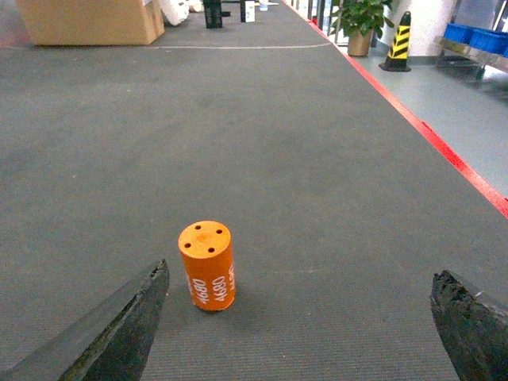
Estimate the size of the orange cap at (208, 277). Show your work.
Physical size ≈ 8.9 cm
Edge pixels: (203, 220), (211, 311)
Size in the image = √((211 − 203)² + (311 − 220)²) = 91 px
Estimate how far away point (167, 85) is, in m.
0.876
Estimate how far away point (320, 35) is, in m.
1.434
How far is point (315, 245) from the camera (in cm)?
37.8
